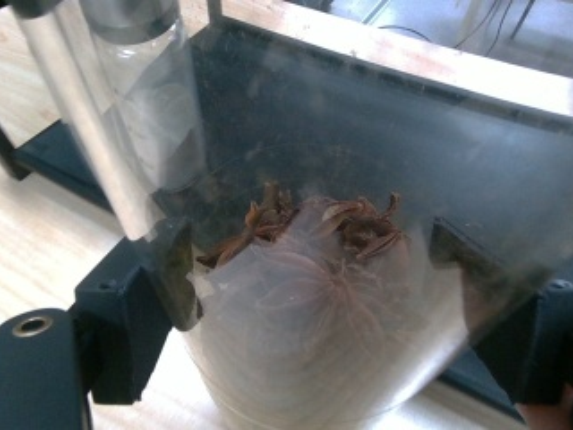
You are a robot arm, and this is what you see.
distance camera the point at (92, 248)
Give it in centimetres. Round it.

about 20 centimetres

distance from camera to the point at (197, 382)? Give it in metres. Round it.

about 0.17 metres

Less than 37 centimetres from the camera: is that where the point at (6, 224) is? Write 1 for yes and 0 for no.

1

